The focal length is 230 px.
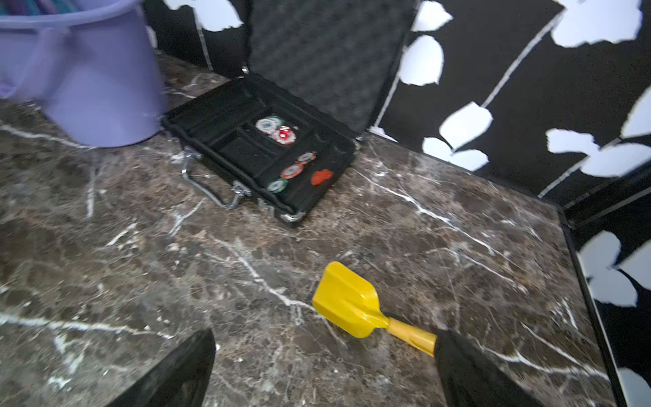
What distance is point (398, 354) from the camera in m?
0.29

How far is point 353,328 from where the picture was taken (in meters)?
0.28

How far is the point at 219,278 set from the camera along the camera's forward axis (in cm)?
29.9

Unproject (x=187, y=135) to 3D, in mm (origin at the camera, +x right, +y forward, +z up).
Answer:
(-219, 369, 111)

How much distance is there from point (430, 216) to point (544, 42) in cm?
29.4

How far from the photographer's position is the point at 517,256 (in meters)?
0.40

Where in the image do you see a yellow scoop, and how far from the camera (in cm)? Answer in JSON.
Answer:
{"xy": [347, 299], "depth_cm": 29.3}

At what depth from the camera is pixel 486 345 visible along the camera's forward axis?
30.9cm

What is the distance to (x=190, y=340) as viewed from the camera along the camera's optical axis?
0.272ft

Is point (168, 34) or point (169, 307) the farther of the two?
point (168, 34)

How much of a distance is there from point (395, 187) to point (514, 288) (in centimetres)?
24.0

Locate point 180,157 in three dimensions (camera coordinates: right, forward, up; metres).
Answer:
(-0.245, 0.393, 0.084)

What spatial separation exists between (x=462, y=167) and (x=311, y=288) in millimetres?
452

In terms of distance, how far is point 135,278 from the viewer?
283 mm

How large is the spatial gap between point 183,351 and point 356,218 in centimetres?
32.5

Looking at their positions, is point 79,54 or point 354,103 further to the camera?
point 354,103

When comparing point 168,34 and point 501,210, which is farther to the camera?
point 168,34

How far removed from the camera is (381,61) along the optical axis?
0.35 metres
